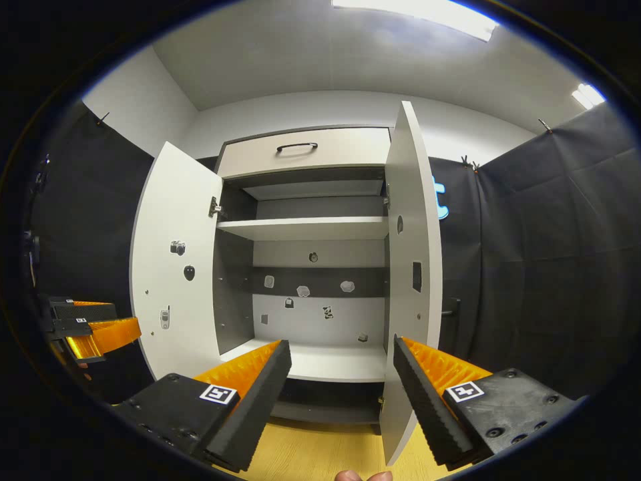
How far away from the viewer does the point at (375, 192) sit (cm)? 68.1 cm
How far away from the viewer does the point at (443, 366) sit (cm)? 8.3 cm
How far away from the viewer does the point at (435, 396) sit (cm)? 5.8 cm
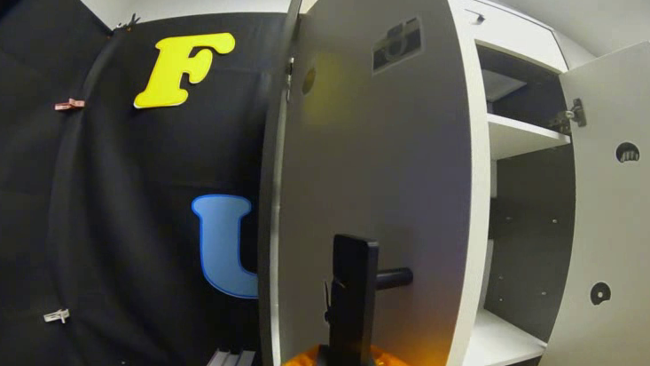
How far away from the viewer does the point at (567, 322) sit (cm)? 29.3 cm
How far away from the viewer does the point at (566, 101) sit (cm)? 37.4 cm
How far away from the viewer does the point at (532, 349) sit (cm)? 33.4 cm
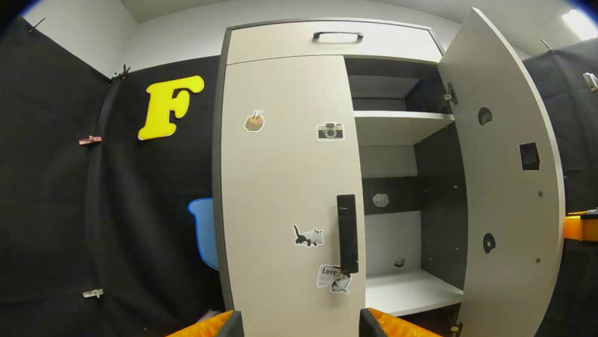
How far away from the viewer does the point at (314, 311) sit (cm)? 37.8 cm
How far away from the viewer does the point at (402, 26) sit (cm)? 50.8 cm
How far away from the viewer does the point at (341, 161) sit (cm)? 42.6 cm
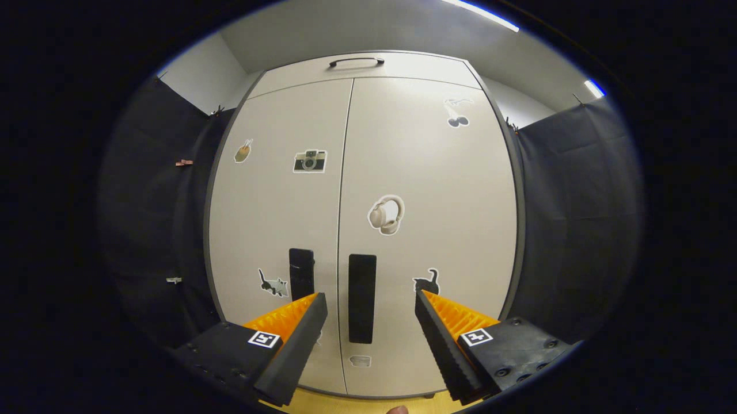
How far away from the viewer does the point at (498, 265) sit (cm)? 22.3 cm
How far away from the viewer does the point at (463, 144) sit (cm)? 25.6 cm
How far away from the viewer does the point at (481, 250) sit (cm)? 22.9 cm
